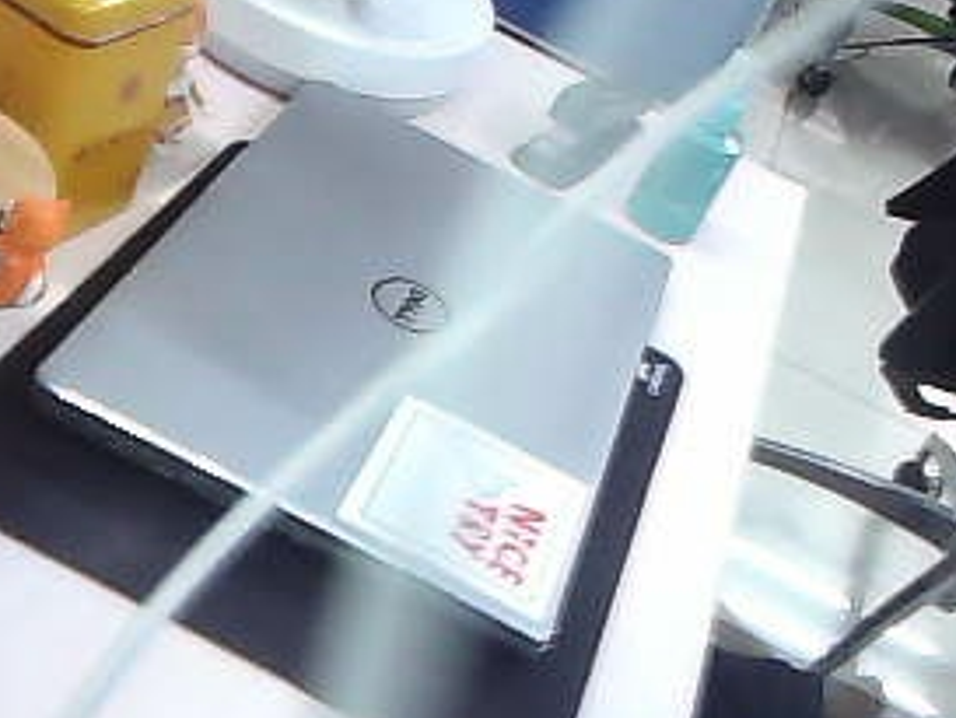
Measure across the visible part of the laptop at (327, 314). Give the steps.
Real span ≈ 22.6 cm
Edge pixels: (163, 236), (612, 450)
Span in the image = √((612 − 163)² + (450 − 236)²) = 497 px
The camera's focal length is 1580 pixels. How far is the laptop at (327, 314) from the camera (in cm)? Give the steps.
Depth = focal length × real span / span in the image = 1580 × 22.6 / 497 = 71.8 cm
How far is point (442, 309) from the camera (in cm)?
75.9
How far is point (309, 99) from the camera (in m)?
0.865
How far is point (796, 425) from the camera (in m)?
2.233
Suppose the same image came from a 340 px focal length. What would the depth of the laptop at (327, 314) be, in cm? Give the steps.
Depth = focal length × real span / span in the image = 340 × 22.6 / 497 = 15.5 cm
